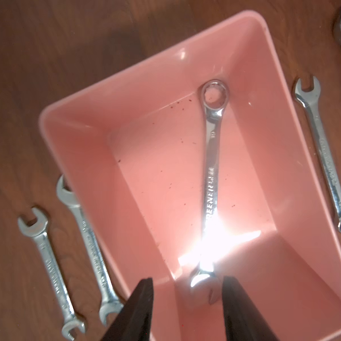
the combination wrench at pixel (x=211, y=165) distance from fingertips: 14 centimeters
